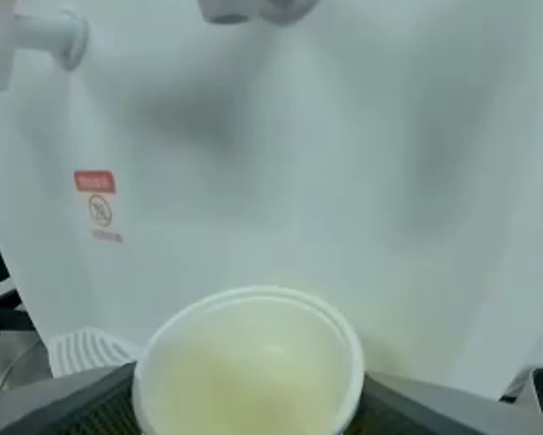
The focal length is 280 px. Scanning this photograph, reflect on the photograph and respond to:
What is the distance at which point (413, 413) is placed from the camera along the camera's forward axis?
0.055 meters

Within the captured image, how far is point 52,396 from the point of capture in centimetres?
5.0

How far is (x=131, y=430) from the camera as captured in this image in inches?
2.68

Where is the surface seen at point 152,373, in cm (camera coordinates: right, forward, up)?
(-3.8, 7.9, -5.0)

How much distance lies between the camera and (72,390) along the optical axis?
55 millimetres

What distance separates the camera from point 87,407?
5.3 cm

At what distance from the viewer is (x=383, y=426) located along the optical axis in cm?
6.2

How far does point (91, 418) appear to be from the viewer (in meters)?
0.054

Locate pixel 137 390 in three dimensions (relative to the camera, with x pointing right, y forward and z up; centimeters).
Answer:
(-4.0, 7.2, -5.2)

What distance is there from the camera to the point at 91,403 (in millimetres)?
55

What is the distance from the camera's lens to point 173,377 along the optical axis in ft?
0.269

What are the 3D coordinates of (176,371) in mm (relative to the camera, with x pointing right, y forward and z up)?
(-31, 84, -51)

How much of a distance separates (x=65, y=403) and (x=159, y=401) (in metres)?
0.031
